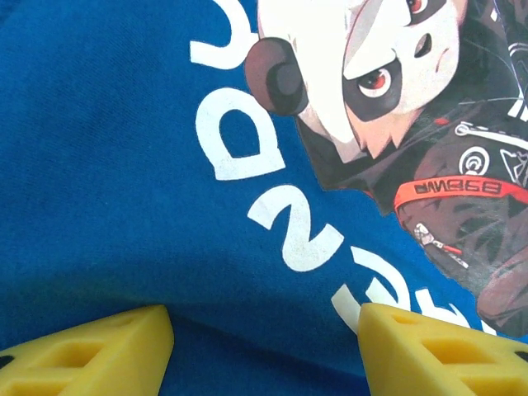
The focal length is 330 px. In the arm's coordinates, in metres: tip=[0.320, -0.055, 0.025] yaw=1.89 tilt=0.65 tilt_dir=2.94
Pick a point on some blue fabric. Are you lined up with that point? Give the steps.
Blue fabric: pixel (120, 220)
Spot straight below the gripper: (257, 318)
Offset right in the picture ~ -0.038 m
Offset up in the picture ~ 0.028 m
Picture right, in the arm's axes = (cos(yaw), sin(yaw)) = (cos(1.89), sin(1.89)) = (-0.314, 0.949)
Picture up, in the arm's axes = (-sin(yaw), cos(yaw)) = (-0.949, -0.314)
Move = offset right * picture right + offset up * picture up = -0.038 * (-0.314, 0.949) + 0.028 * (-0.949, -0.314) = (-0.015, -0.045) m
Goal = tip + move = (0.320, -0.055) + (-0.015, -0.045) = (0.305, -0.100) m
Length of the move = sqrt((-0.015)**2 + (-0.045)**2) = 0.047 m
Lined up (within 0.02 m)? 0.047 >= 0.02, so no
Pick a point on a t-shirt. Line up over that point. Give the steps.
T-shirt: pixel (157, 187)
Spot straight below the gripper: (257, 318)
Offset right in the picture ~ -0.030 m
Offset up in the picture ~ 0.038 m
Picture right, in the arm's axes = (cos(yaw), sin(yaw)) = (cos(1.89), sin(1.89)) = (-0.314, 0.949)
Picture up, in the arm's axes = (-sin(yaw), cos(yaw)) = (-0.949, -0.314)
Move = offset right * picture right + offset up * picture up = -0.030 * (-0.314, 0.949) + 0.038 * (-0.949, -0.314) = (-0.027, -0.040) m
Goal = tip + move = (0.320, -0.055) + (-0.027, -0.040) = (0.293, -0.095) m
Length of the move = sqrt((-0.027)**2 + (-0.040)**2) = 0.048 m
Lined up before moving (within 0.02 m)? 0.048 >= 0.02, so no
